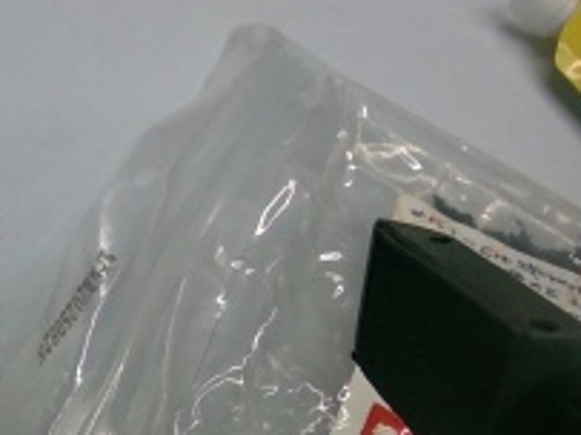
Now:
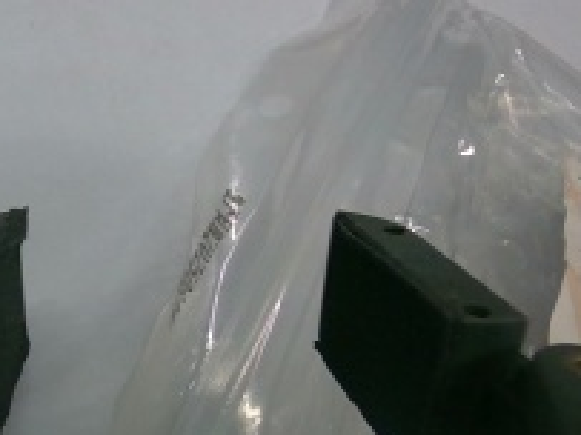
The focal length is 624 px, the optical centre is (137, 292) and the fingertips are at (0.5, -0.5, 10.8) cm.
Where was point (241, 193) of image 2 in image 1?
[113, 251]
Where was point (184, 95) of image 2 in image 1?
[66, 179]
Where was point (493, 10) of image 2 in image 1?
[349, 71]
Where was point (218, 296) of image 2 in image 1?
[90, 336]
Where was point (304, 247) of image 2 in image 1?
[157, 294]
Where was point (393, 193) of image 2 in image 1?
[240, 239]
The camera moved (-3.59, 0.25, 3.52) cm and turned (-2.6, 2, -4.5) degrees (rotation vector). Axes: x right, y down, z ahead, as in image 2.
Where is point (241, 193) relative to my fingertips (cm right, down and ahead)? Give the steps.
In image 1: (113, 251)
Lens distortion: small
With the camera's turn undone = (113, 251) rotated by (2.6, -2, 4.5) degrees = (95, 220)
Disparity in x = 95 - 241 = -146 px
Pixels from centre = 95 - 137 = -42 px
Depth = (focal length * move right - pixels from centre * move ahead) / disparity = (624 * (-3.59) - (-42) * 3.52) / (-146) = (-2240.16 - (-147.84)) / (-146) = -2092.32 / (-146) = 14.3 cm
Right of the camera = (x - centre x) * depth / focal length = (241 - 137) * 14.3 / 624 = 2.4 cm
Down from the camera = (y - centre y) * depth / focal length = (193 - 292) * 14.3 / 624 = -2.3 cm
From the fingertips = (right, down, depth) - fingertips = (2.4, -2.3, 14.3) - (0.5, -0.5, 10.8) = (1.9, -1.8, 3.5) cm
If I closed now, would that point be between the fingertips? no
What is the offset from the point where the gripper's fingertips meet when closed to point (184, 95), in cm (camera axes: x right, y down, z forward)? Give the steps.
In image 1: (66, 179)
Lens distortion: small
With the camera's turn undone = (66, 179) rotated by (2.6, -2, 4.5) degrees = (53, 143)
Disparity in x = 53 - 184 = -131 px
Pixels from centre = 53 - 137 = -84 px
Depth = (focal length * move right - pixels from centre * move ahead) / disparity = (624 * (-3.59) - (-84) * 3.52) / (-131) = (-2240.16 - (-295.68)) / (-131) = -1944.48 / (-131) = 14.8 cm
Right of the camera = (x - centre x) * depth / focal length = (184 - 137) * 14.8 / 624 = 1.1 cm
Down from the camera = (y - centre y) * depth / focal length = (95 - 292) * 14.8 / 624 = -4.7 cm
From the fingertips = (right, down, depth) - fingertips = (1.1, -4.7, 14.8) - (0.5, -0.5, 10.8) = (0.6, -4.2, 4.0) cm
If I closed now, would that point be between the fingertips? no
